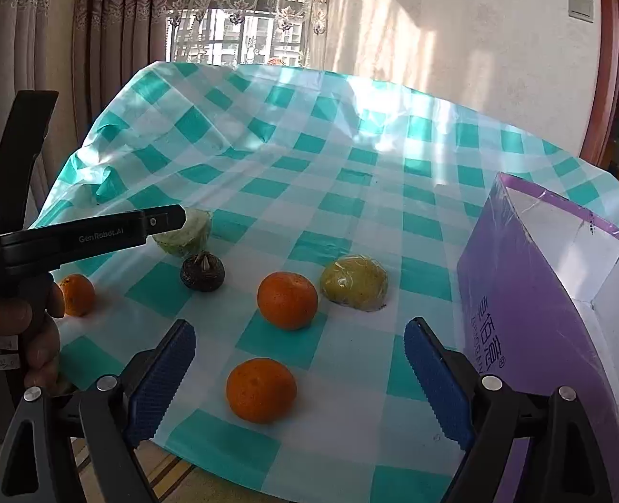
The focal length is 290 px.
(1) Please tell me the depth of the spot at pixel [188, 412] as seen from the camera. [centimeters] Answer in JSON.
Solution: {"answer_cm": 15.0}
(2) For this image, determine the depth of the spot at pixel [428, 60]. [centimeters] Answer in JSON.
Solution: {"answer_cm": 92.7}
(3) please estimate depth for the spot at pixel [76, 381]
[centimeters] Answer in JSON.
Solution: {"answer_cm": 13.4}
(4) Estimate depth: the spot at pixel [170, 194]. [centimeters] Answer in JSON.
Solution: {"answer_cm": 36.6}
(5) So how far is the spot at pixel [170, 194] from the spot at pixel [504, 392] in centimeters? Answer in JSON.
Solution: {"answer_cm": 40.8}
